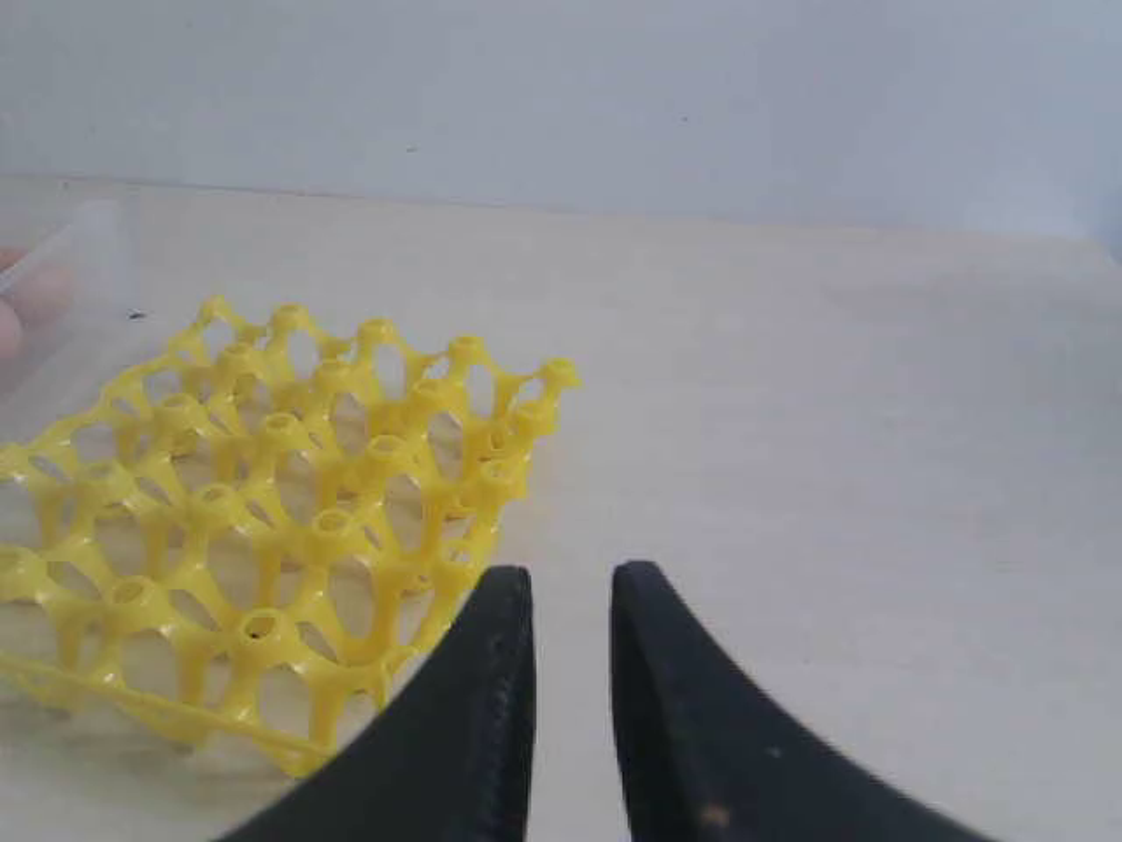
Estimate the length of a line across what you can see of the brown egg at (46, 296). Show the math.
Physical size ≈ 2.7 cm
Endpoints: (31, 275), (60, 314)
Size in the image = √((60 − 31)² + (314 − 275)²) = 49 px
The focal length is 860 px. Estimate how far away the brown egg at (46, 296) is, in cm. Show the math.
Depth = focal length × physical size / size in the image = 860 × 2.7 / 49 = 47.4 cm
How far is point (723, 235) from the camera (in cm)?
68.1
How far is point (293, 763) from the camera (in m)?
0.273
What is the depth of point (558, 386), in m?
0.420
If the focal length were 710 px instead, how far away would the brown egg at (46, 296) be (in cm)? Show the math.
Depth = focal length × physical size / size in the image = 710 × 2.7 / 49 = 39.1 cm
